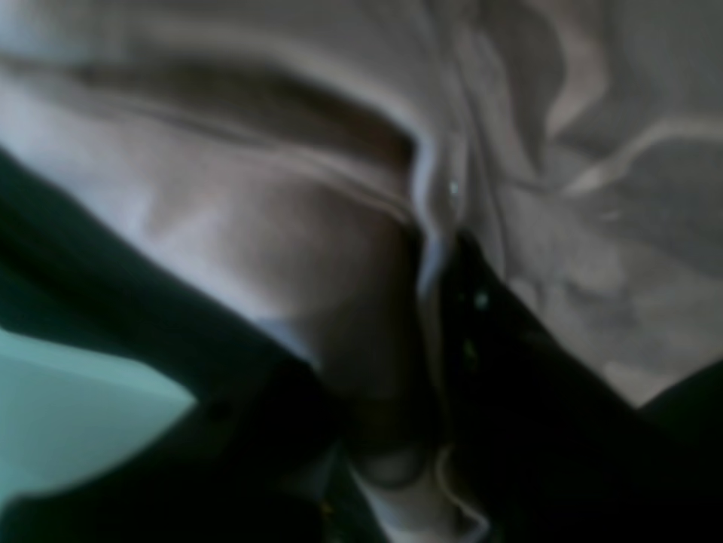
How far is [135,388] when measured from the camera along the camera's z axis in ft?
1.474

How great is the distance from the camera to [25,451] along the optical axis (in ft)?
1.466

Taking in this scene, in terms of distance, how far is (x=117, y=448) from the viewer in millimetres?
441

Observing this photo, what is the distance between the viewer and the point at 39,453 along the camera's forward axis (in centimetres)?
44.6

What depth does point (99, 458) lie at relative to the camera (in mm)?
441

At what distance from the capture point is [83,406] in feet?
1.475

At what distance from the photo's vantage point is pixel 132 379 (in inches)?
17.70
